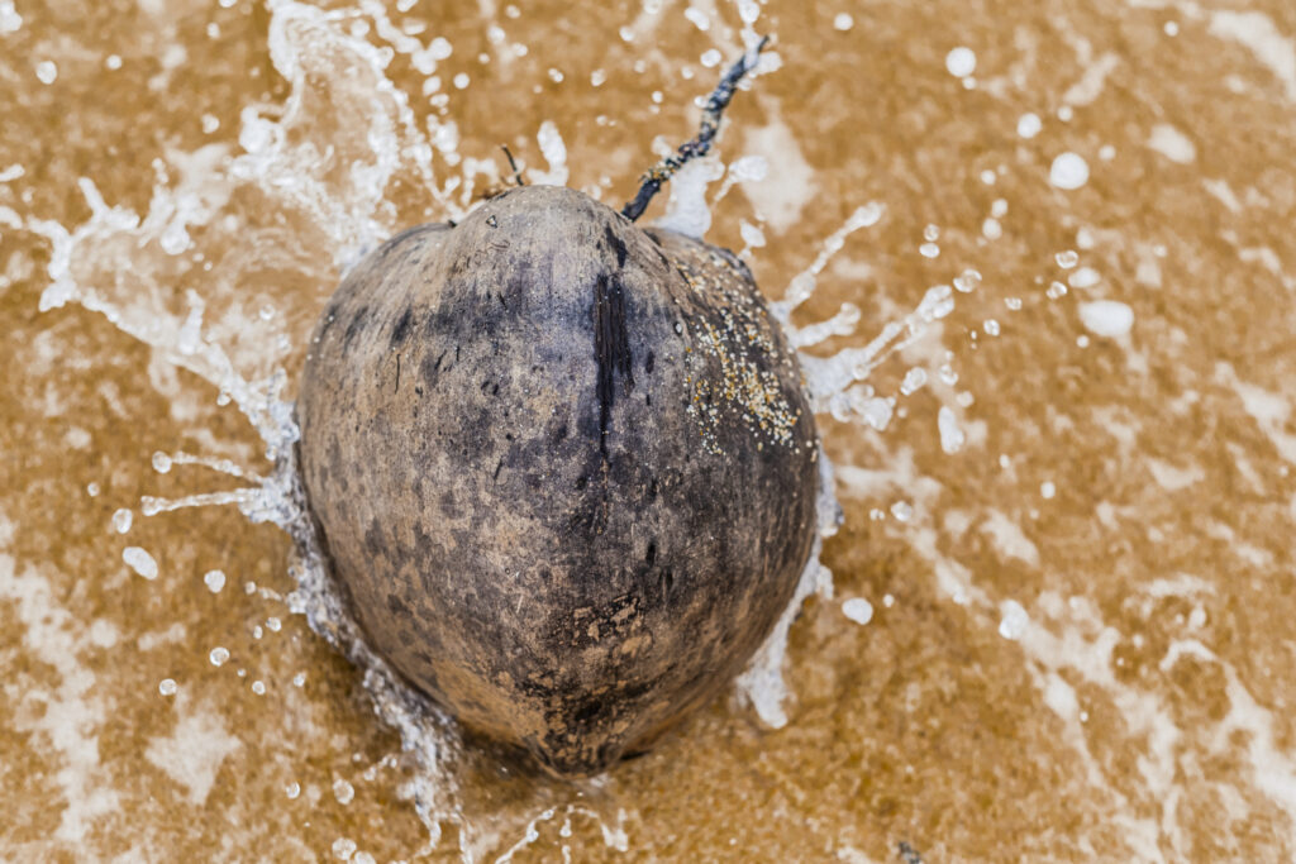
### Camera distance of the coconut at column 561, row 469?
Approximately 524 mm

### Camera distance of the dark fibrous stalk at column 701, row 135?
Approximately 669 mm

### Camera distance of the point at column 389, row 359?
Approximately 550 mm

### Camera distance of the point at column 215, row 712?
Approximately 664 mm

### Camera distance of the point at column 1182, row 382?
Approximately 756 mm

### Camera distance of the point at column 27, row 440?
Approximately 685 mm

